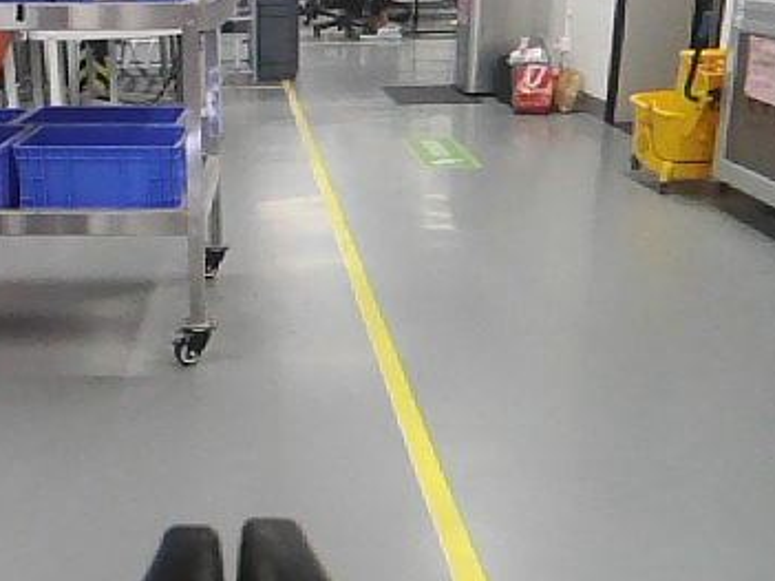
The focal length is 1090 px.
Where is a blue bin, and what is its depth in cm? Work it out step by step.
Location: (76, 166)
Edge pixels: (18, 166), (186, 166)
Span in the image = 186 - 18 = 168 px
Real span ≈ 40.8 cm
Depth = focal length · real span / span in the image = 1090 · 40.8 / 168 = 264.7 cm
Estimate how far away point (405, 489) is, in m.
2.097
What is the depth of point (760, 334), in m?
2.878
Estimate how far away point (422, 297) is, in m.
3.166
